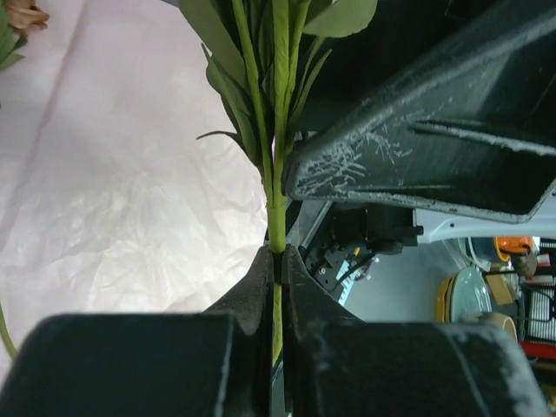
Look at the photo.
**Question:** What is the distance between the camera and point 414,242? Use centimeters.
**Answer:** 45.5 centimeters

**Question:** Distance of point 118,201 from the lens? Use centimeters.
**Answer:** 34.5 centimeters

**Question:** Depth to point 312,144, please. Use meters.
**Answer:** 0.088 meters

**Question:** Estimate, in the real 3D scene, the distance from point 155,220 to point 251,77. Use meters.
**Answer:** 0.297 meters

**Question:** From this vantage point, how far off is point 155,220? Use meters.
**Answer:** 0.367 meters

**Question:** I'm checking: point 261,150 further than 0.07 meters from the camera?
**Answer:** yep

